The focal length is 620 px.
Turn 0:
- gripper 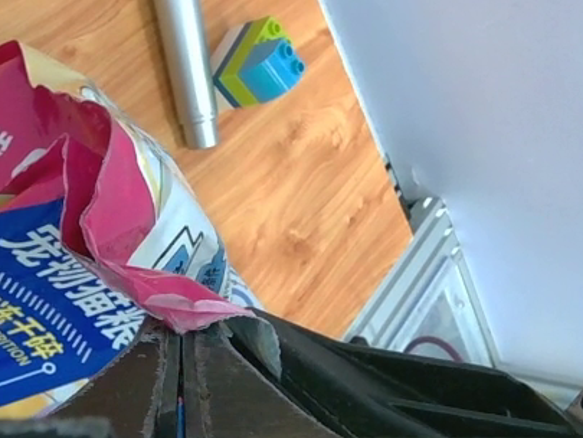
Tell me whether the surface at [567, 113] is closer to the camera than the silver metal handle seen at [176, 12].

No

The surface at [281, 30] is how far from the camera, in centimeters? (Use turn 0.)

49 centimetres

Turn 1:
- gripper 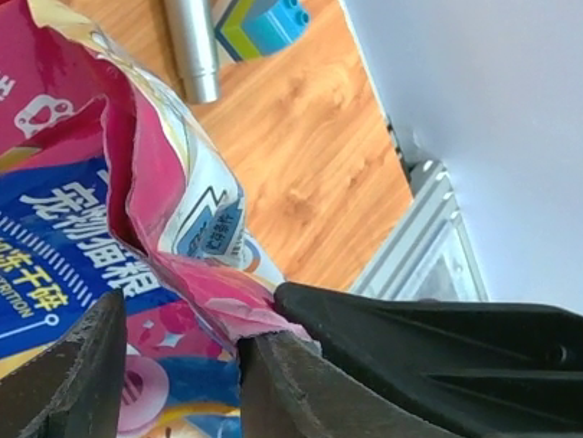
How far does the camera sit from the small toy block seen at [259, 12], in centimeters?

44 centimetres

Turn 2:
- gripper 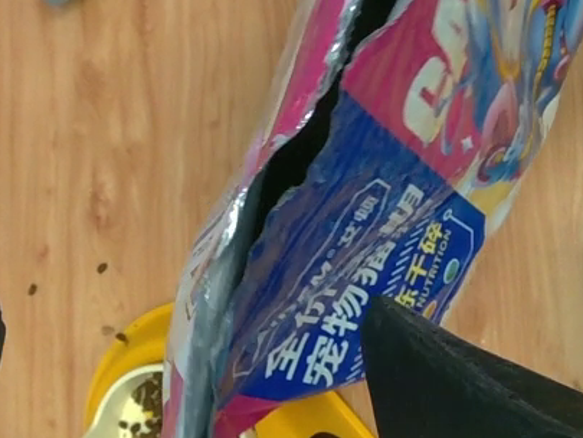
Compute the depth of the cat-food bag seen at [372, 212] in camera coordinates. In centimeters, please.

19 centimetres

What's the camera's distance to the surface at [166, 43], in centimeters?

52 centimetres

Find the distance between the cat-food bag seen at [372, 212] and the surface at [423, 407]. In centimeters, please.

9 centimetres

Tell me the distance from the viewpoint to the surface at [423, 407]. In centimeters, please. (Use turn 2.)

12 centimetres

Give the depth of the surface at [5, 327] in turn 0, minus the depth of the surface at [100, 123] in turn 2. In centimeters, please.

-31 centimetres

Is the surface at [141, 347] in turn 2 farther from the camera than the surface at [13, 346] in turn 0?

Yes

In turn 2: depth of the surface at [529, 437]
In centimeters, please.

8 centimetres

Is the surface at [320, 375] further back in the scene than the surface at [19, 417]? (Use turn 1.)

Yes

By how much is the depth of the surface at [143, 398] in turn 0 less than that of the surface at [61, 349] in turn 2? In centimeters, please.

44 centimetres

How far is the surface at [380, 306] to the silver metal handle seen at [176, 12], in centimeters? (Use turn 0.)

39 centimetres

